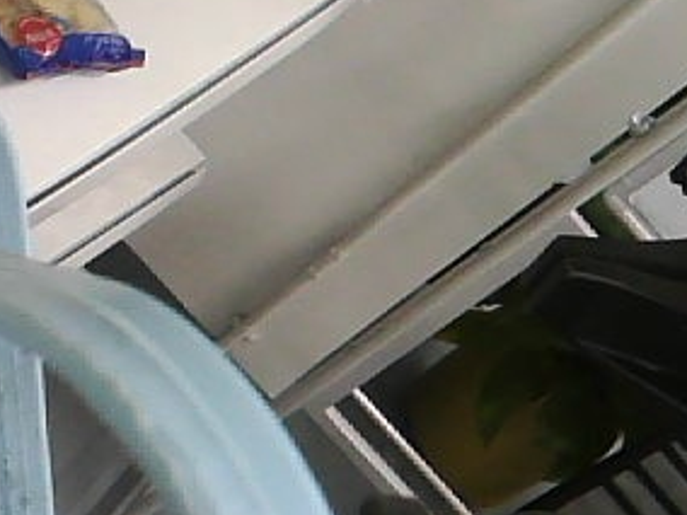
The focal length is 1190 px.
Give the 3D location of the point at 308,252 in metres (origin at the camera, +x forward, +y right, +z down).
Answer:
(1.575, -0.046, -0.007)

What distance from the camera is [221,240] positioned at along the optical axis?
1.59 m

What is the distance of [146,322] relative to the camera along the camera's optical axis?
0.10 meters

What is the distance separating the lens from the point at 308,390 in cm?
133.8

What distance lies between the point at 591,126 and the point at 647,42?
0.373 ft

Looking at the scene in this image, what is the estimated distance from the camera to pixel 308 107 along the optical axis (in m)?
1.47

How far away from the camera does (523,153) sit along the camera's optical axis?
1.42 m

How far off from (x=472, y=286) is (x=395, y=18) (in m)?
0.37

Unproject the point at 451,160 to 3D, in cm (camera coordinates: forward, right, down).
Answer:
(145.2, 13.2, -11.8)

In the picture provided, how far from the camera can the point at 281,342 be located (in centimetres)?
162.5

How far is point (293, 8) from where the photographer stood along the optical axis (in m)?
1.08

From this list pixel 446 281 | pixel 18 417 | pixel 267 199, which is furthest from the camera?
pixel 267 199

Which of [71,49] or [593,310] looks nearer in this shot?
[593,310]

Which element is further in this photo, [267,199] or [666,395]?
[267,199]

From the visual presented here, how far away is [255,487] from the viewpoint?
0.09 meters

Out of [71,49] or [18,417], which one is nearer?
[18,417]

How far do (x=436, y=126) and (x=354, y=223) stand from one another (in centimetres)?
17.6

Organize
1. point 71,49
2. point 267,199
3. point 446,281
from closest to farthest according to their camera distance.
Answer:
point 71,49 < point 446,281 < point 267,199

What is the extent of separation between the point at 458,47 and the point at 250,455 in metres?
1.34

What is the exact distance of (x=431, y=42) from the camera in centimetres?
140.1

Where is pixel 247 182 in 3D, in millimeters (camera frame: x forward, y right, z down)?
(1534, -122, -97)

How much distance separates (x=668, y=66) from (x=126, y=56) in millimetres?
752

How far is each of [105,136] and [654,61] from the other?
773 millimetres
